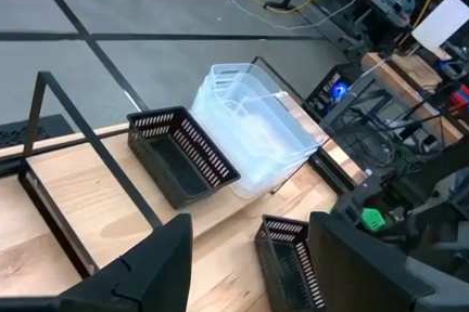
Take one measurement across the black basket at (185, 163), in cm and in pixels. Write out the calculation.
Physical span ≈ 10.6 cm
Opposite edges: (147, 172), (204, 132)
Span in the image = √((204 − 147)² + (172 − 132)²) = 70 px
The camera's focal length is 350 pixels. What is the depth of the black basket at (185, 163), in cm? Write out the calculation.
Depth = focal length × physical span ÷ span in the image = 350 × 10.6 ÷ 70 = 53.0 cm
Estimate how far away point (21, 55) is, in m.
1.794
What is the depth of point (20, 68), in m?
1.735
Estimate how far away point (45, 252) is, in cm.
41.8
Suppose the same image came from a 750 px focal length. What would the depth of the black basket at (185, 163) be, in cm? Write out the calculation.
Depth = focal length × physical span ÷ span in the image = 750 × 10.6 ÷ 70 = 113.6 cm
